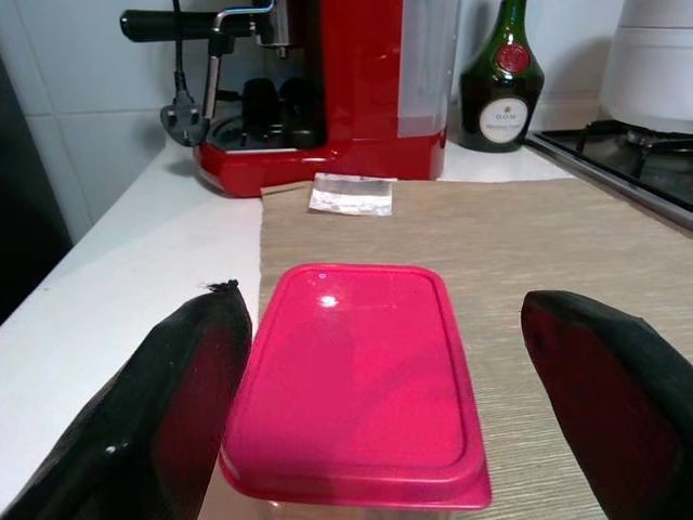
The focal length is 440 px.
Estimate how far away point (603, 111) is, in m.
0.520
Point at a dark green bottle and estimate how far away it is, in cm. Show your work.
Pixel: (501, 83)
Opposite edges: (470, 65), (541, 89)
Apparent size = sqrt((541 - 470)^2 + (89 - 65)^2) = 75 px
Physical size ≈ 8.9 cm
Distance = focal length * physical size / apparent size = 440 * 8.9 / 75 = 52.2 cm
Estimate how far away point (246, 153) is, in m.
0.415
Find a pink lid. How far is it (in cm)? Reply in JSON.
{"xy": [354, 411], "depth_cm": 11.6}
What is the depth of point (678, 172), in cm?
43.9
